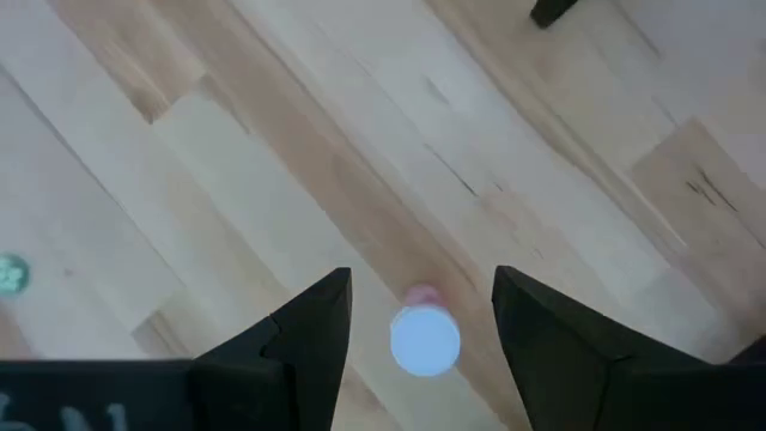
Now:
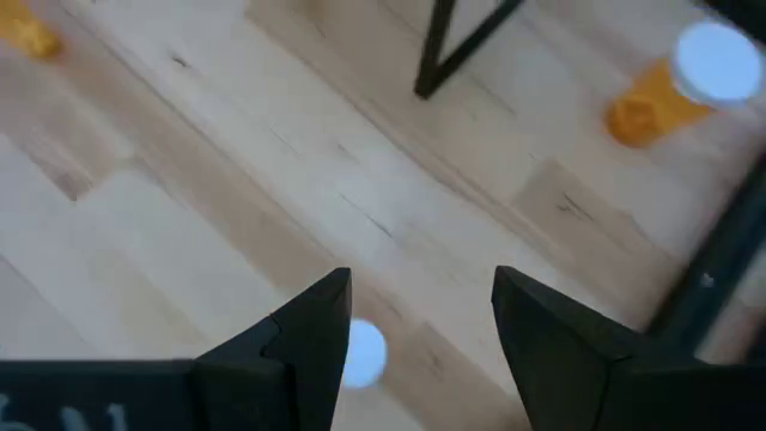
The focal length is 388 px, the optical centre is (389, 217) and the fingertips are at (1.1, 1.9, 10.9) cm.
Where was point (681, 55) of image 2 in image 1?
out of view
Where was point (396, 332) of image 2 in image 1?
[469, 304]
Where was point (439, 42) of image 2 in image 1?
out of view
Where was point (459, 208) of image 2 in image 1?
[559, 172]
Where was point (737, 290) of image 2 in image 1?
out of view
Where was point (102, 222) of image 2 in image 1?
[177, 148]
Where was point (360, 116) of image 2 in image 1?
[459, 46]
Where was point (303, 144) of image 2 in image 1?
[389, 77]
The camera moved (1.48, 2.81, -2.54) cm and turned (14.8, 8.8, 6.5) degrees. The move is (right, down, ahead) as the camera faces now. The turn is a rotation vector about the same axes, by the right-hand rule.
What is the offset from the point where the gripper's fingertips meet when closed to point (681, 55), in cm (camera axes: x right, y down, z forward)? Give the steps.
In image 1: out of view, so can't triangulate
Depth by eye ~ 19.9 cm
Right of the camera ~ 15.2 cm
Down from the camera ~ -8.4 cm
Offset = (right, down, depth) - fingertips = (15.2, -8.4, 19.9) - (1.1, 1.9, 10.9) = (14.1, -10.3, 9.0) cm
Would the fingertips close on that exact spot? no
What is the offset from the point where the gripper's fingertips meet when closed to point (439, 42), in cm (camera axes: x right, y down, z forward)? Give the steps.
In image 1: out of view, so can't triangulate
Depth by eye ~ 24.8 cm
Right of the camera = (x - centre x) * depth / focal length = (439 - 389) * 24.8 / 388 = 3.2 cm
Down from the camera = (y - centre y) * depth / focal length = (42 - 217) * 24.8 / 388 = -11.2 cm
Offset = (right, down, depth) - fingertips = (3.2, -11.2, 24.8) - (1.1, 1.9, 10.9) = (2.1, -13.1, 13.9) cm
Would the fingertips close on that exact spot? no
